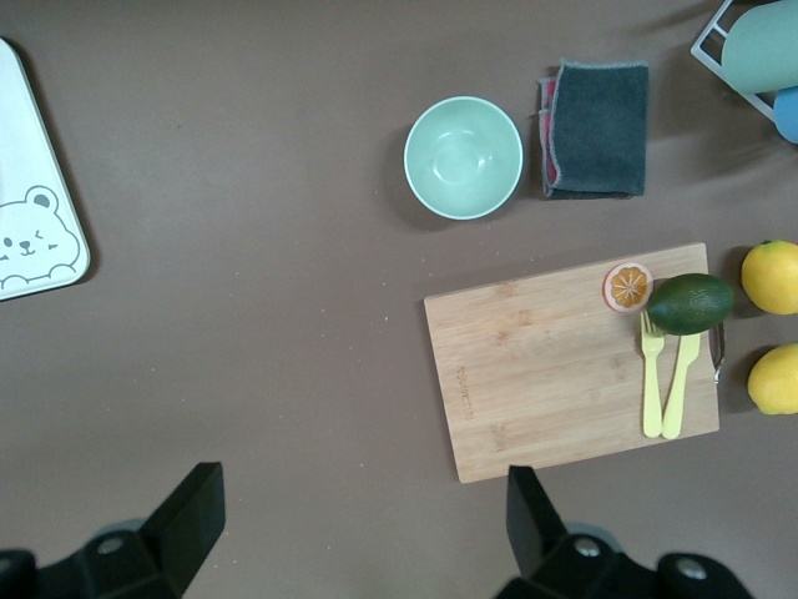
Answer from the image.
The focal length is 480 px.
Which way does the wooden cutting board located at (539, 365) travel if it's shoved inward, toward the photo's middle, right or left?
Left.
If every pixel's y were replaced by height minus y, which side would the wooden cutting board located at (539, 365) land on, right or left?
Right.
